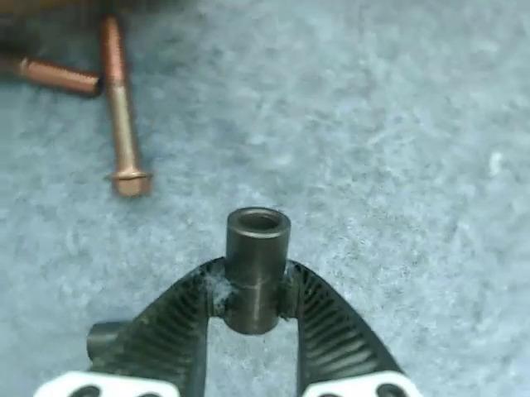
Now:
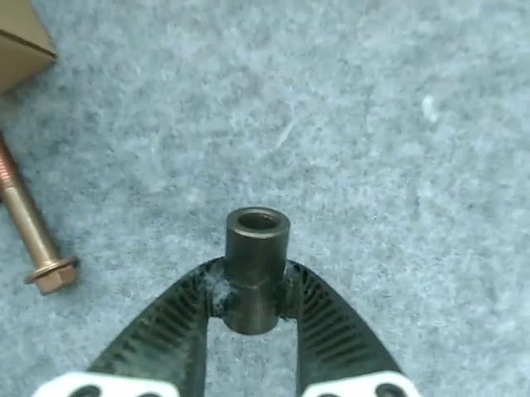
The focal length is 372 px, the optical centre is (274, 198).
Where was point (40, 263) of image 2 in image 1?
[123, 167]
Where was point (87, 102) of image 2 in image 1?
[219, 38]
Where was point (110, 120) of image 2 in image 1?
[234, 63]
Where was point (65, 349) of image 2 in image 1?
[109, 249]
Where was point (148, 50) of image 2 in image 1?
[291, 18]
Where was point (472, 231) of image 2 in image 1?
[482, 266]
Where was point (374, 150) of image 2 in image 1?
[440, 178]
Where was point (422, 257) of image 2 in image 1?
[438, 272]
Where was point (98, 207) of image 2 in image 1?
[190, 136]
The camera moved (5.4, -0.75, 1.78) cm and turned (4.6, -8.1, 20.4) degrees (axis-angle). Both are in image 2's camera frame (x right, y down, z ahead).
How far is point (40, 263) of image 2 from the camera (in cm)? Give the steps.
Same point in image 1: (123, 167)
Lens distortion: small
Corrected for the turn = (123, 167) rotated by (-4.6, 8.1, -20.4) degrees = (184, 240)
Shift in x = 184 − 40 = 144 px
Pixels from centre = 184 − 274 = -90 px
Depth = (focal length × move right − pixels from centre × move ahead) ÷ shift = (372 × 5.4 − (-90) × 1.78) ÷ 144 = (2008.8 − (-160.2)) ÷ 144 = 2169 ÷ 144 = 15.1 cm
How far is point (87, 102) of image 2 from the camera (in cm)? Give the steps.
Same point in image 1: (219, 38)
Lens distortion: small
Corrected for the turn = (219, 38) rotated by (-4.6, 8.1, -20.4) degrees = (227, 93)
Shift in x = 227 − 87 = 140 px
Pixels from centre = 227 − 274 = -47 px
Depth = (focal length × move right − pixels from centre × move ahead) ÷ shift = (372 × 5.4 − (-47) × 1.78) ÷ 140 = (2008.8 − (-83.66)) ÷ 140 = 2092.46 ÷ 140 = 14.9 cm
